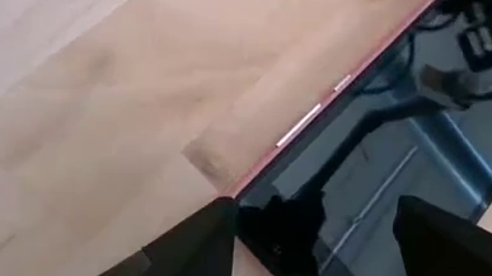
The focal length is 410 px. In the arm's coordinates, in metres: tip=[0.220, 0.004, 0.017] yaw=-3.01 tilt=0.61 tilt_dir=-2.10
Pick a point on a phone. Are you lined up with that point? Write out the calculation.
Phone: at (422, 130)
Where the gripper would land if lowered vertically: (290, 211)
Error right in the image ≈ 0.051 m
Error up in the image ≈ 0.028 m
Image right, in the arm's axes = (cos(yaw), sin(yaw)) = (cos(-3.01), sin(-3.01)) = (-0.991, -0.131)
Image up, in the arm's axes = (-sin(yaw), cos(yaw)) = (0.131, -0.991)
Move = error right × image right + error up × image up = 0.051 × (-0.991, -0.131) + 0.028 × (0.131, -0.991) = (-0.047, -0.034) m
Goal = tip + move = (0.220, 0.004) + (-0.047, -0.034) = (0.173, -0.030) m
Distance to move = √((-0.047)² + (-0.034)²) = 0.058 m
Lined up (within 0.02 m)? 0.058 ≥ 0.02, so no
